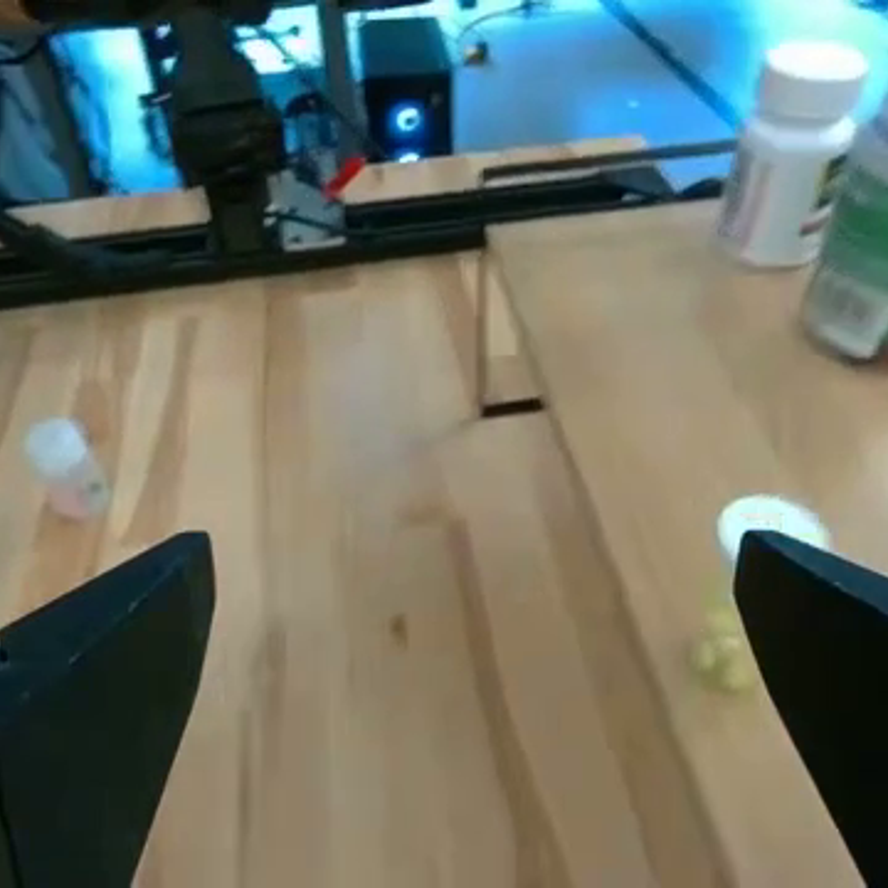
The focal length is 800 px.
Must the white-capped bottle at (795, 144) go left or right to be in the horizontal centre of the picture? -> left
With this view, which vertical direction should the gripper go to line up with the white-capped bottle at (795, 144)? -> up
Quick check: if the gripper pushes 400 mm straight ahead, do the fingertips go beyond the white-capped bottle at (795, 144)? (Y/N) -> Y
